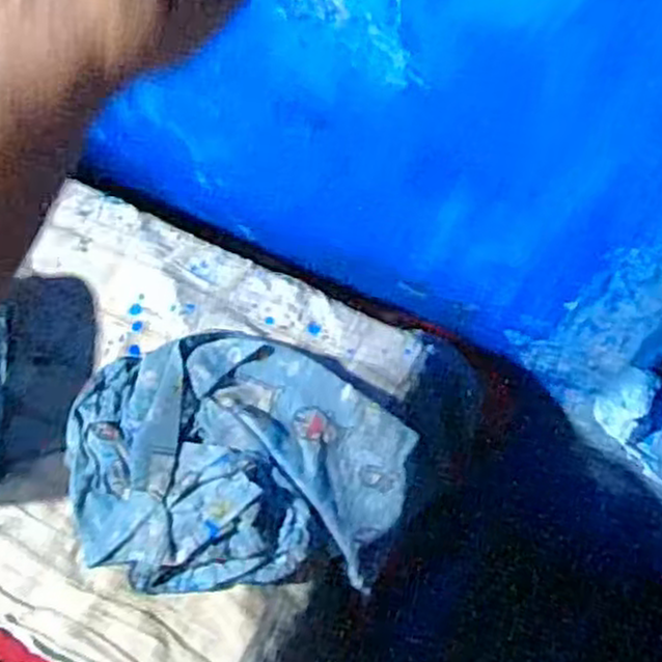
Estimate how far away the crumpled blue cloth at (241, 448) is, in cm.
63.5
